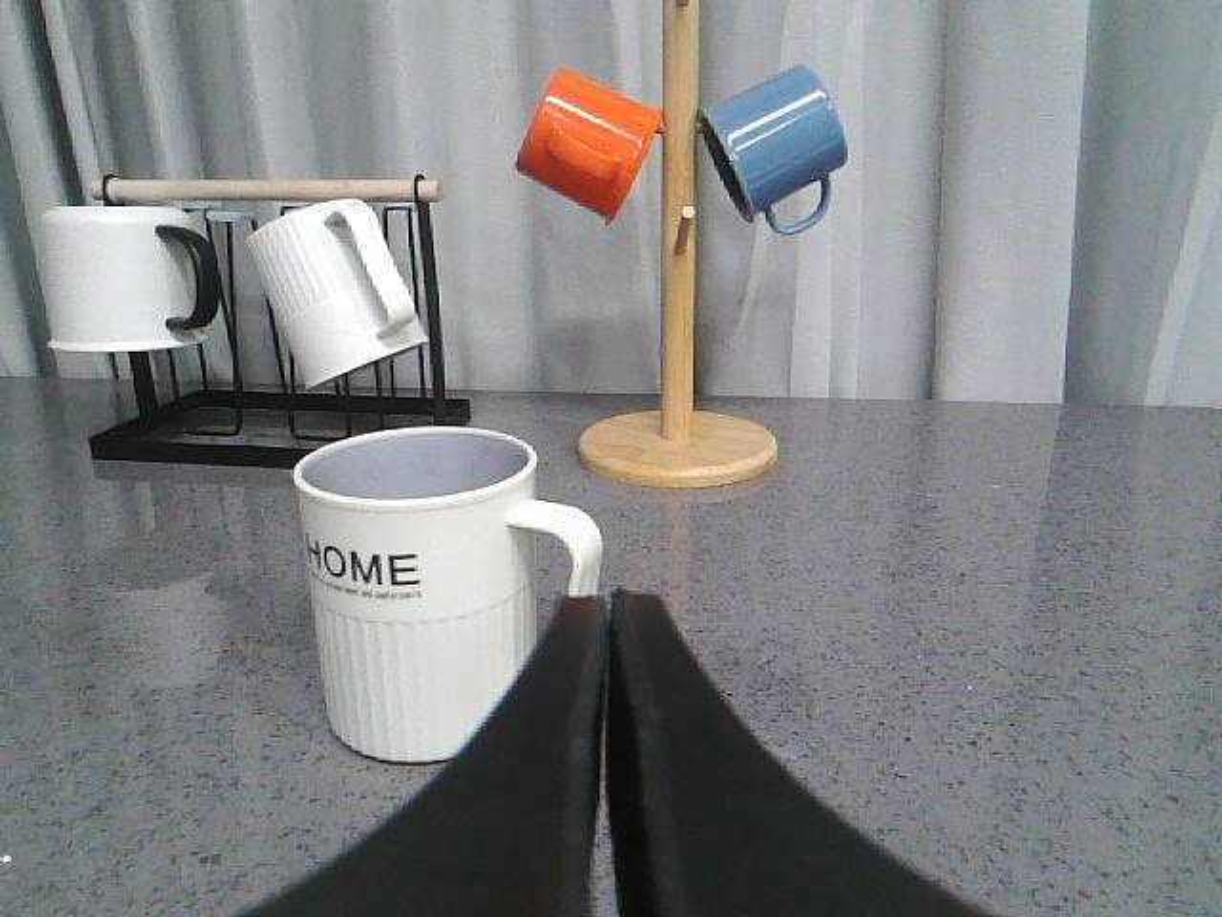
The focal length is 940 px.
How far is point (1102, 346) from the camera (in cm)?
72.1
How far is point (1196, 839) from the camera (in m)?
0.285
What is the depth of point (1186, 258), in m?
0.678
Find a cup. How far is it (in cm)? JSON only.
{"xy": [422, 583], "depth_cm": 29.8}
